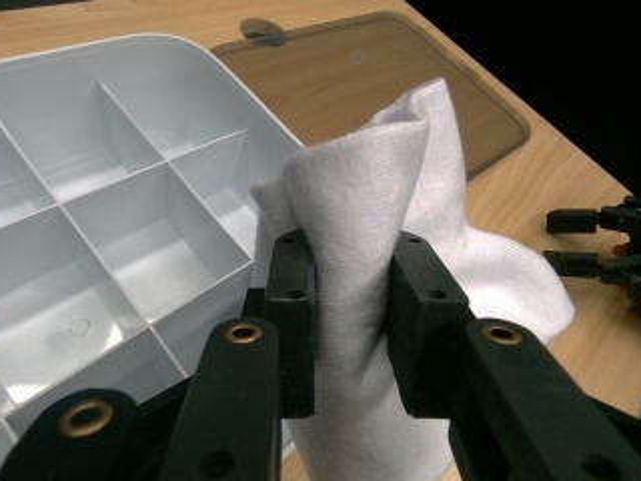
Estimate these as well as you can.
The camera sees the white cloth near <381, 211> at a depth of 0.093 m.
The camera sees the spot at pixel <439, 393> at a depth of 0.083 m.
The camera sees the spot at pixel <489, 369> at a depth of 0.066 m.
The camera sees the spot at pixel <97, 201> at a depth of 0.263 m.
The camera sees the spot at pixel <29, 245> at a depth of 0.245 m.
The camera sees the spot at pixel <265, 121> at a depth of 0.305 m.
